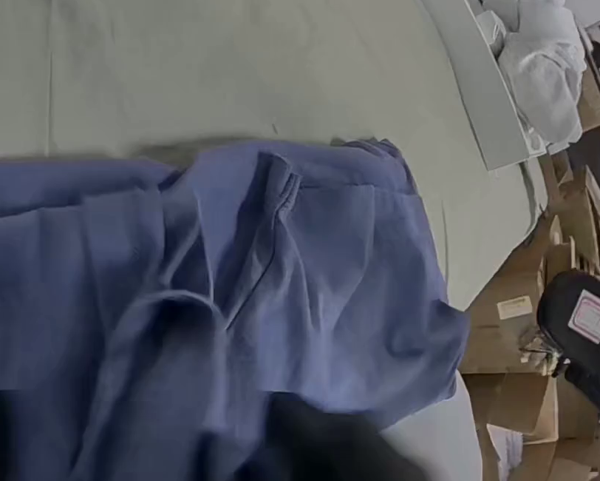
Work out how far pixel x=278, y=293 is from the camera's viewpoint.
In this image, the depth of pixel x=278, y=293 is roughly 17.4 cm.

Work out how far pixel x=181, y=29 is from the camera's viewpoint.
In this image, the depth of pixel x=181, y=29 is roughly 20.3 cm.

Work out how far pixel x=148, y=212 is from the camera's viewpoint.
In this image, the depth of pixel x=148, y=212 is roughly 14.3 cm.

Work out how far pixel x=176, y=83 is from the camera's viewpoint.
In this image, the depth of pixel x=176, y=83 is roughly 19.3 cm.

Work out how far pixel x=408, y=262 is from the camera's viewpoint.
In this image, the depth of pixel x=408, y=262 is roughly 25.2 cm.

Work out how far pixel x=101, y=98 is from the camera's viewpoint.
In this image, the depth of pixel x=101, y=98 is roughly 16.1 cm.

